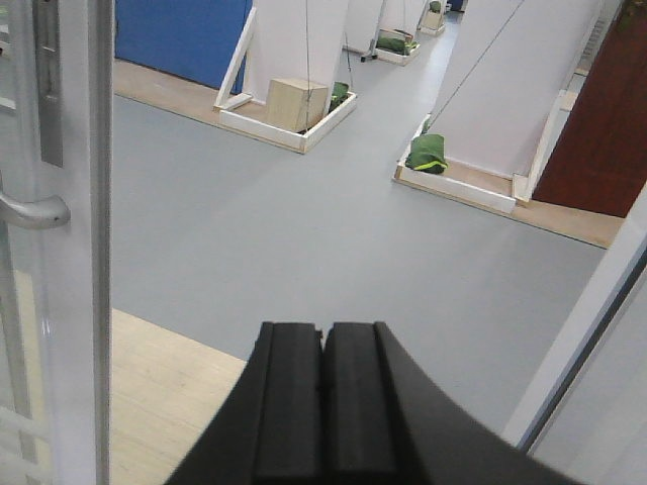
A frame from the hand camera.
Prompt: How far is point (503, 46) away from the cardboard box near (298, 101)?
A: 3.7 feet
B: 30.1 feet
C: 7.4 feet
D: 14.9 feet
Response: A

Prompt: How far is the handle near (30, 209) away from point (404, 260)?
A: 10.1 feet
B: 19.3 feet
C: 5.3 feet
D: 2.8 feet
Response: C

Prompt: How far is point (206, 390) away from point (380, 262)?
A: 2.9 feet
B: 9.4 feet
C: 5.2 feet
D: 1.6 feet
Response: A

